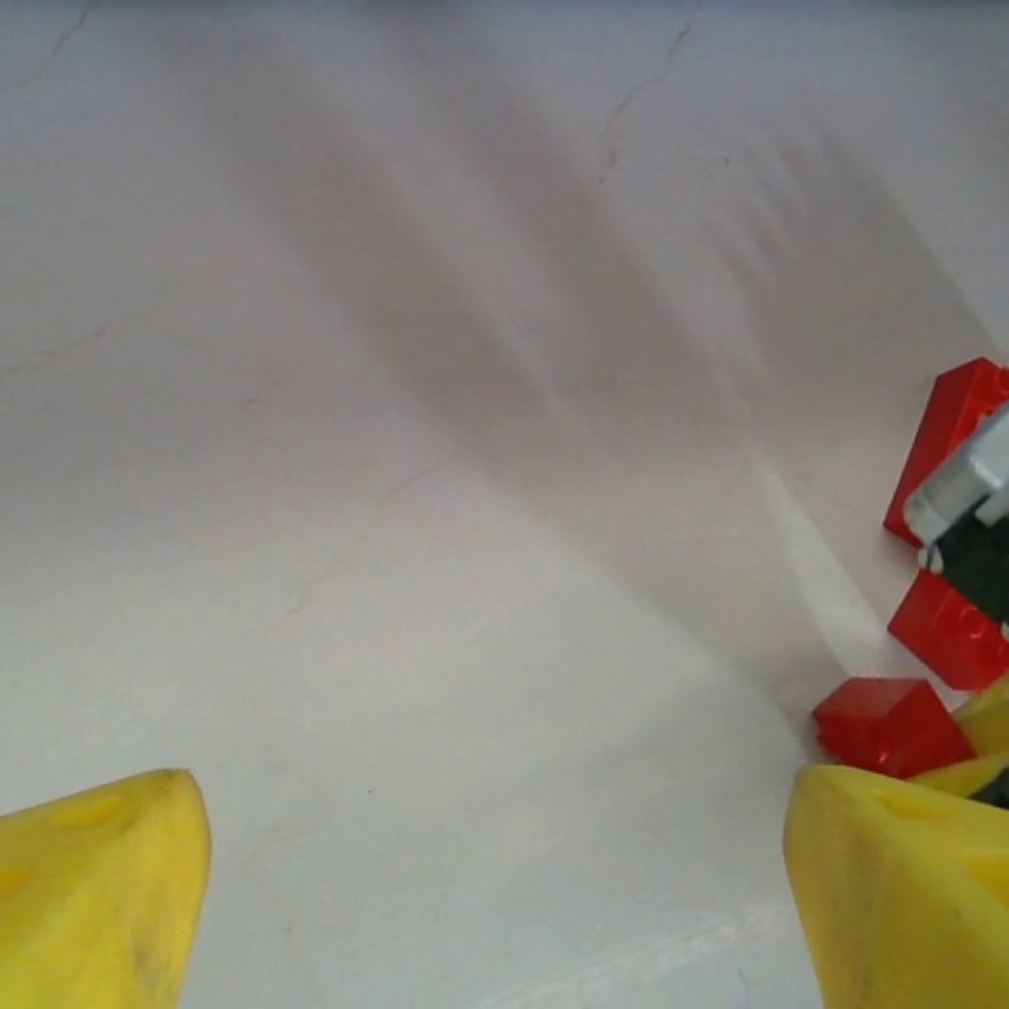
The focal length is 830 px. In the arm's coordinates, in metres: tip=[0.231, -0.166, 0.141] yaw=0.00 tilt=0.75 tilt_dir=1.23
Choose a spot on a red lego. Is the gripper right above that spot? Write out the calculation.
Red lego: pixel (890, 726)
Spot straight below the gripper: (351, 756)
Error right in the picture ~ 0.142 m
Error up in the picture ~ 0.006 m
Picture right, in the arm's axes = (cos(yaw), sin(yaw)) = (cos(0.00), sin(0.00)) = (1.000, 0.000)
Picture up, in the arm's axes = (-sin(yaw), cos(yaw)) = (0.000, 1.000)
Move = error right * picture right + error up * picture up = 0.142 * (1.000, 0.000) + 0.006 * (0.000, 1.000) = (0.142, 0.006) m
New position = tip + move = (0.231, -0.166) + (0.142, 0.006) = (0.373, -0.160) m
Distance to move = sqrt(0.142**2 + 0.006**2) = 0.142 m
Lined up (within 0.02 m)? 0.142 >= 0.02, so no
